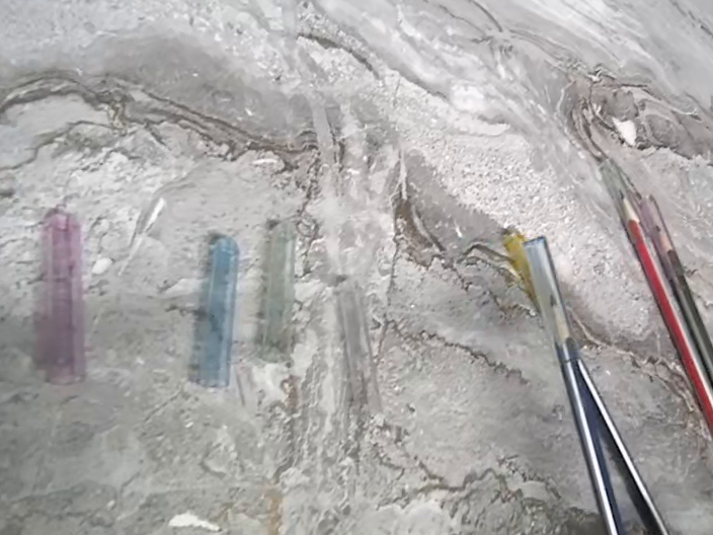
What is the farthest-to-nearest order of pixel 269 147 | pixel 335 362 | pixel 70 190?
1. pixel 269 147
2. pixel 335 362
3. pixel 70 190

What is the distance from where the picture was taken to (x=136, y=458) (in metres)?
0.20

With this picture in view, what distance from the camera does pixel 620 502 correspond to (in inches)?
11.43

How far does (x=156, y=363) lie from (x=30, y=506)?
0.05 metres

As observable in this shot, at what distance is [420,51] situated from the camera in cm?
33.2

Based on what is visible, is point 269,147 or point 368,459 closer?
point 368,459

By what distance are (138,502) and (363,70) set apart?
0.623 ft

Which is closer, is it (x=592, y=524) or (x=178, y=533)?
(x=178, y=533)

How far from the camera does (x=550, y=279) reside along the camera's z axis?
31.6 cm

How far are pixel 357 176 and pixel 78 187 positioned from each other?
0.10 metres

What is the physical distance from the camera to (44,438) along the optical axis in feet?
0.64

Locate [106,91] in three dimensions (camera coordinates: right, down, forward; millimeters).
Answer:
(-81, -55, 243)

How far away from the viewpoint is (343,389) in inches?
9.60

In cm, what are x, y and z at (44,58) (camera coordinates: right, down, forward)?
(-9.8, -6.2, 23.7)

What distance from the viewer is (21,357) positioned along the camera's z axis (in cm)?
20.1

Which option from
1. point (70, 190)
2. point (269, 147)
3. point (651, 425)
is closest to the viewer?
point (70, 190)

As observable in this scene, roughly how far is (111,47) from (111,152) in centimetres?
3.9

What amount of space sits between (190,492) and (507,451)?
126 millimetres

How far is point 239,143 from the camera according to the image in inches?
10.28

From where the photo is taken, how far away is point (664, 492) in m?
0.31

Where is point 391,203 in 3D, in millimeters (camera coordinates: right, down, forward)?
(16, -25, 288)

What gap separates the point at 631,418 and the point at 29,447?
9.88 inches

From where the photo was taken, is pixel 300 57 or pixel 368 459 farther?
pixel 300 57
